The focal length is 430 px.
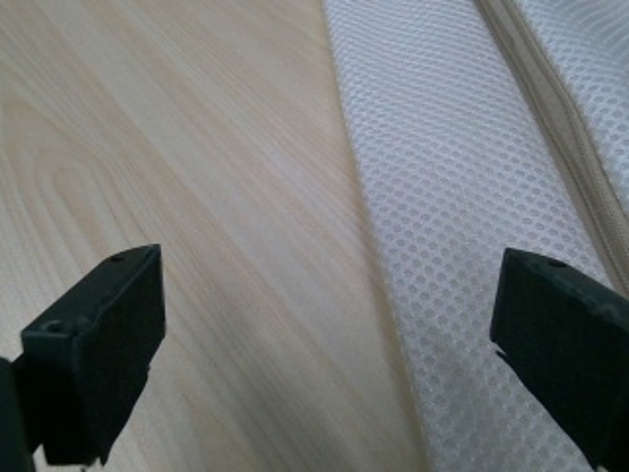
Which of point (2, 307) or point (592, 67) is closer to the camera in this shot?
point (2, 307)

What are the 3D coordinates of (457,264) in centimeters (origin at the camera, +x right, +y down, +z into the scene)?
(4.6, 0.9, 14.1)

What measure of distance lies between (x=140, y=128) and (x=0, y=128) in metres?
0.060

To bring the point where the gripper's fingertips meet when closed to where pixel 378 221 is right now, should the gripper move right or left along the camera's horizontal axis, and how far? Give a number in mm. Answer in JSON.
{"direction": "right", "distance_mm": 20}

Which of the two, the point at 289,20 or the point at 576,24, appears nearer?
the point at 576,24

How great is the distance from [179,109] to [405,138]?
0.306 feet

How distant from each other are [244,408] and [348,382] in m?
0.030

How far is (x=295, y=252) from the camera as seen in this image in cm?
14.3

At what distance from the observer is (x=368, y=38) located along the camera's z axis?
0.190 metres

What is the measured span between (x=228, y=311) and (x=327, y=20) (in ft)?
0.478

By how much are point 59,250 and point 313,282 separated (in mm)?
88

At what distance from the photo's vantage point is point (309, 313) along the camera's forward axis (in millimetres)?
133

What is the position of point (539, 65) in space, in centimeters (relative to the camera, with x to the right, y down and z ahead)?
(8.3, -6.3, 16.3)

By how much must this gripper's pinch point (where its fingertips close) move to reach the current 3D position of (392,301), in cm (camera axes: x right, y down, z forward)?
(2.3, 1.4, 2.2)

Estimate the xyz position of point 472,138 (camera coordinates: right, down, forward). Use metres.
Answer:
(0.058, -0.036, 0.163)

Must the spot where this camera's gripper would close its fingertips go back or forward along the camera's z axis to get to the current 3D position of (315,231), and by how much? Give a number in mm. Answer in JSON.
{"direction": "forward", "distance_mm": 35}

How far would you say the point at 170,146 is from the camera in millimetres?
166

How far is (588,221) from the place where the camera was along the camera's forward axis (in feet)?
0.466

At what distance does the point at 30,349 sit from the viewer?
0.187 feet

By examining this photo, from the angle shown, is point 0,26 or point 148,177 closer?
point 148,177

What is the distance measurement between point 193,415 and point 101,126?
0.401 ft

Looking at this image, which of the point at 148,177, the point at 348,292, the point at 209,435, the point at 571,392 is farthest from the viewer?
the point at 148,177

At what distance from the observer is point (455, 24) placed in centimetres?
18.7

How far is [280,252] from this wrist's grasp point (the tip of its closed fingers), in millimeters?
33

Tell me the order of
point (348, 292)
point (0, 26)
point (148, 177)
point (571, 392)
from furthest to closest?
point (0, 26)
point (148, 177)
point (348, 292)
point (571, 392)

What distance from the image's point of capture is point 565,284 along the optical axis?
7.6cm

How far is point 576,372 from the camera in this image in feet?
0.241
